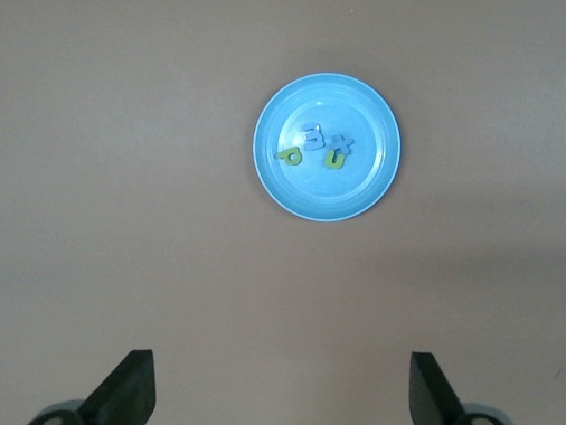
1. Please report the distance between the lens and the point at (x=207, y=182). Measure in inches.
25.0
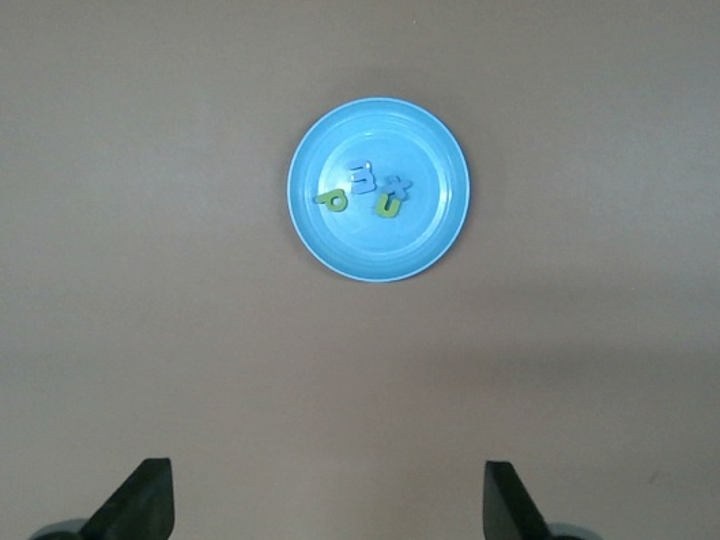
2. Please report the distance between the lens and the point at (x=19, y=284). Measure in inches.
24.9
